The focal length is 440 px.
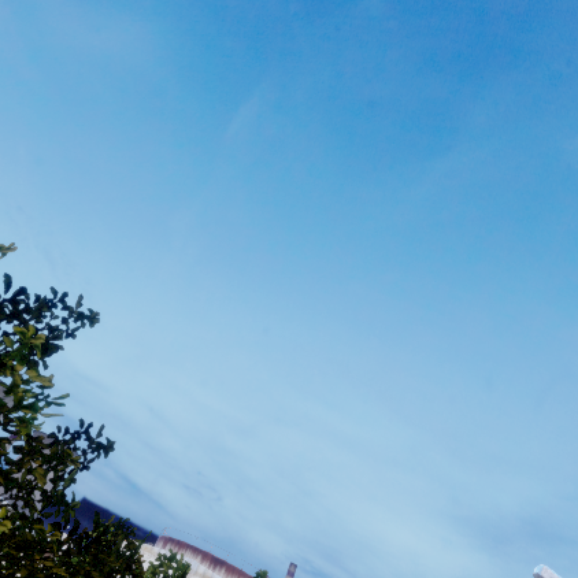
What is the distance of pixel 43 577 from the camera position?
362cm

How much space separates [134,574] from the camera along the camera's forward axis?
13.1 metres

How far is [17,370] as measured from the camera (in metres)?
4.29

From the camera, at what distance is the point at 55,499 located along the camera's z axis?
20.7ft
